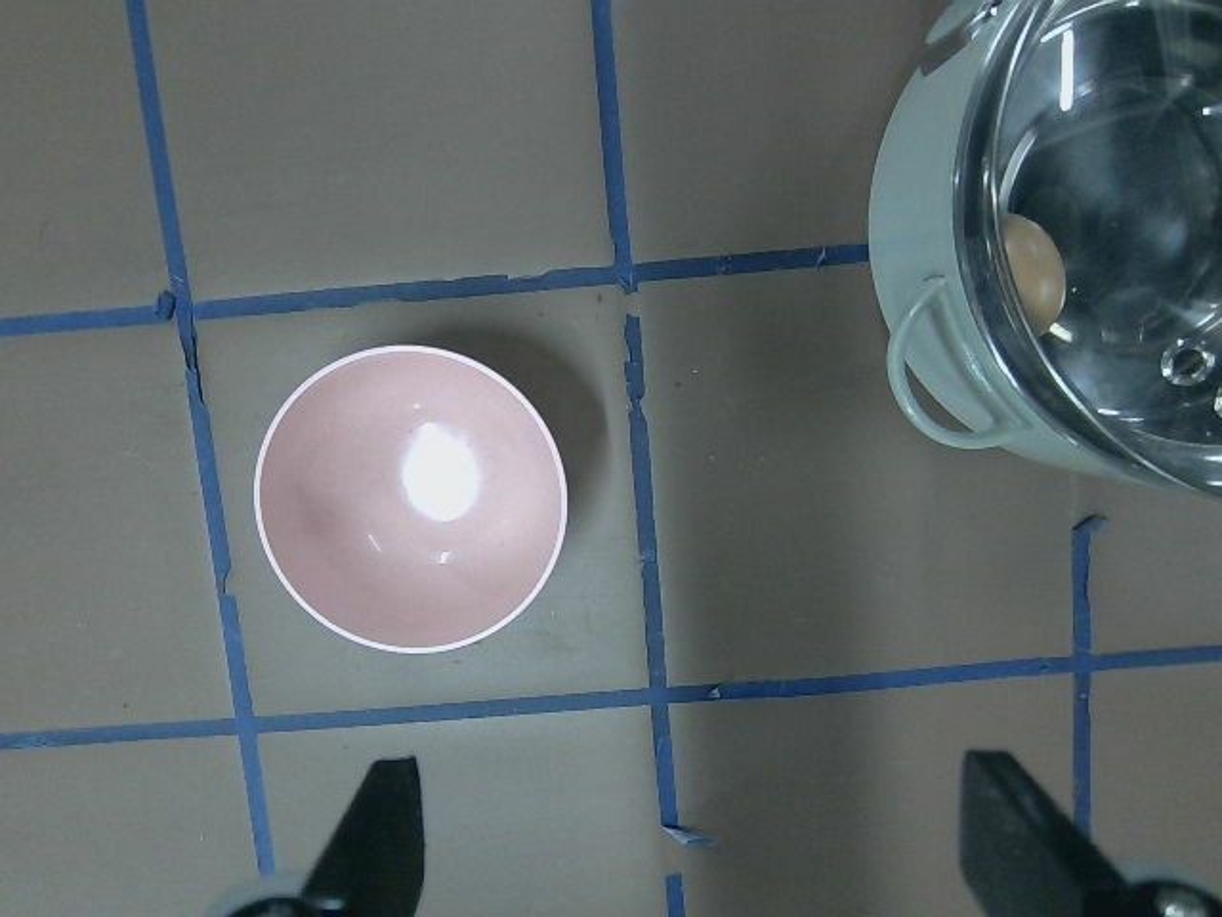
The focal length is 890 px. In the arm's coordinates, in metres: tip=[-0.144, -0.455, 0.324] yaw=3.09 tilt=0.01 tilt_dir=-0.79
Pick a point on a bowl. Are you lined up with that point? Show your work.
Bowl: at (413, 495)
Where the gripper would land: (648, 503)
Offset right in the image ≈ -0.129 m
Offset up in the image ≈ 0.007 m
Image right, in the arm's axes = (cos(yaw), sin(yaw)) = (cos(3.09), sin(3.09)) = (-0.999, 0.052)
Image up, in the arm's axes = (-sin(yaw), cos(yaw)) = (-0.052, -0.999)
Move = offset right * image right + offset up * image up = -0.129 * (-0.999, 0.052) + 0.007 * (-0.052, -0.999) = (0.129, -0.014) m
Target = tip + move = (-0.144, -0.455) + (0.129, -0.014) = (-0.015, -0.469) m
Distance to move = sqrt(0.129^2 + (-0.014)^2) = 0.130 m
Lined up (within 0.02 m)? 0.130 >= 0.02, so no
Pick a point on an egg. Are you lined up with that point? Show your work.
Egg: at (1037, 266)
Where the gripper would land: (648, 503)
Offset right in the image ≈ 0.168 m
Offset up in the image ≈ 0.115 m
Image right, in the arm's axes = (cos(yaw), sin(yaw)) = (cos(3.09), sin(3.09)) = (-0.999, 0.052)
Image up, in the arm's axes = (-sin(yaw), cos(yaw)) = (-0.052, -0.999)
Move = offset right * image right + offset up * image up = 0.168 * (-0.999, 0.052) + 0.115 * (-0.052, -0.999) = (-0.174, -0.106) m
Target = tip + move = (-0.144, -0.455) + (-0.174, -0.106) = (-0.318, -0.561) m
Distance to move = sqrt((-0.174)^2 + (-0.106)^2) = 0.204 m
Lined up (within 0.02 m)? 0.204 >= 0.02, so no
